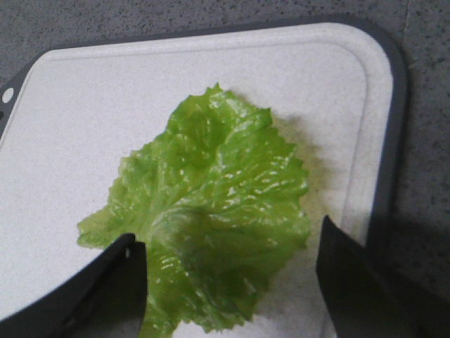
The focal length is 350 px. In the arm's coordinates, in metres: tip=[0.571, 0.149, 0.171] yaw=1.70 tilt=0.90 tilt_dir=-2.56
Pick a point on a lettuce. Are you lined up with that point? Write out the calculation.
Lettuce: pixel (211, 204)
Spot straight below the gripper: (259, 263)
Error right in the picture ≈ -0.016 m
Error up in the picture ≈ 0.023 m
Picture right, in the arm's axes = (cos(yaw), sin(yaw)) = (cos(1.70), sin(1.70)) = (-0.129, 0.992)
Picture up, in the arm's axes = (-sin(yaw), cos(yaw)) = (-0.992, -0.129)
Move = error right * picture right + error up * picture up = -0.016 * (-0.129, 0.992) + 0.023 * (-0.992, -0.129) = (-0.021, -0.019) m
Target = tip + move = (0.571, 0.149) + (-0.021, -0.019) = (0.550, 0.130) m
Length of the move = sqrt((-0.021)^2 + (-0.019)^2) = 0.028 m
Lined up (within 0.02 m)? 0.028 >= 0.02, so no
